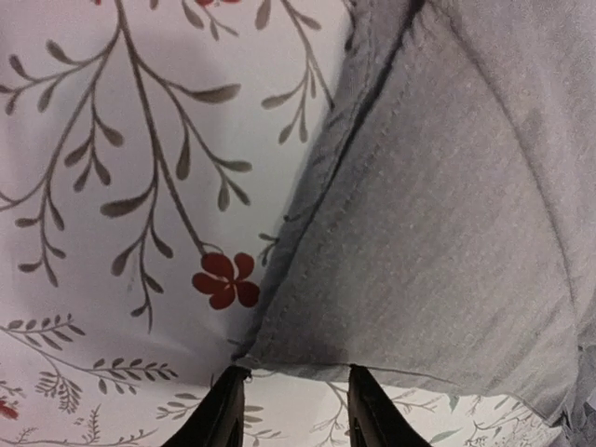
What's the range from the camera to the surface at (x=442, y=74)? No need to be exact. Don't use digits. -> eight centimetres
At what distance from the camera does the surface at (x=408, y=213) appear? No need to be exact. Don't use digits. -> nine centimetres
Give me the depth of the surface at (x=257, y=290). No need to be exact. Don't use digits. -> eight centimetres
